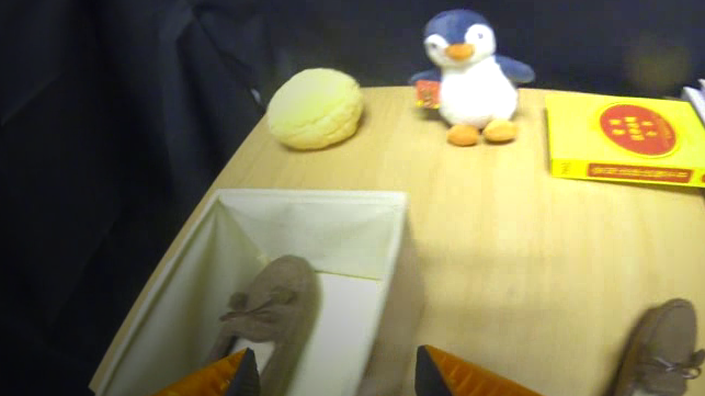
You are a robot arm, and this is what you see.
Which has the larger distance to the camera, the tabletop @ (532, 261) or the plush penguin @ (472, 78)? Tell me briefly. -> The plush penguin is farther.
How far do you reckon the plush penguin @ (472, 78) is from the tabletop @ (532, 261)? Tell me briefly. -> About 0.304 m apart.
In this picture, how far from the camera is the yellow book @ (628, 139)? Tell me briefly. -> 0.389 m or so.
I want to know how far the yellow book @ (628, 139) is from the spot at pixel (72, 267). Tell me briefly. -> It comes to 0.978 m.
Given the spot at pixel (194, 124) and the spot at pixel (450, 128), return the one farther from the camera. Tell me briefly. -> It's the spot at pixel (194, 124).
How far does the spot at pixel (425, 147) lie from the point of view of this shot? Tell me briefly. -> Roughly 0.560 m from the viewpoint.
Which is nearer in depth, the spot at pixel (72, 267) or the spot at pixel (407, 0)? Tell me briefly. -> The spot at pixel (72, 267) is nearer the lens.
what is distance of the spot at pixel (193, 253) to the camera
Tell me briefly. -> 0.310 m, roughly.
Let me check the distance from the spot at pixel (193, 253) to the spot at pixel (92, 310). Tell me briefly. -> Best guess: 0.503 m.
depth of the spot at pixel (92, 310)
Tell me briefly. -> Roughly 0.564 m.
